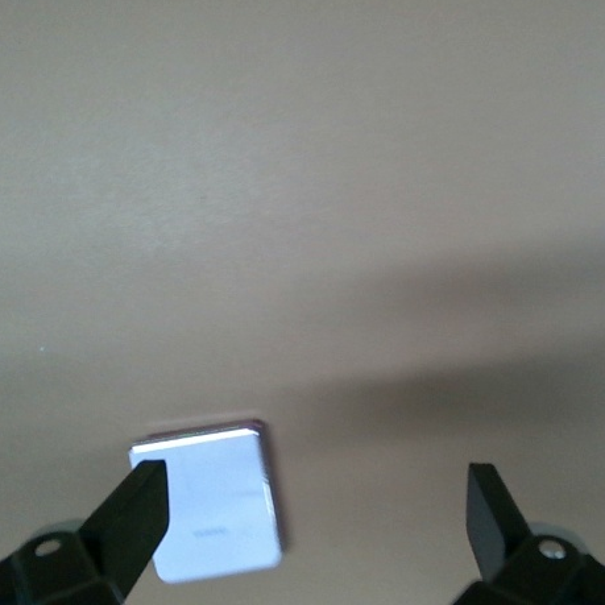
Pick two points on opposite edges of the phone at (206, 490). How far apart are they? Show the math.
Real span ≈ 8.8 cm
Edges: (195, 428), (222, 576)
Apparent span = √((222 − 195)² + (576 − 428)²) = 150 px
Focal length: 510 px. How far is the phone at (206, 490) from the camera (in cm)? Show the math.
Depth = focal length × real span ÷ apparent span = 510 × 8.8 ÷ 150 = 29.9 cm
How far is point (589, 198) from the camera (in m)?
0.285
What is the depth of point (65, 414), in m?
0.304
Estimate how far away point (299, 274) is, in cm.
29.2
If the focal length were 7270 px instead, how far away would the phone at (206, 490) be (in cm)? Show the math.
Depth = focal length × real span ÷ apparent span = 7270 × 8.8 ÷ 150 = 426.5 cm
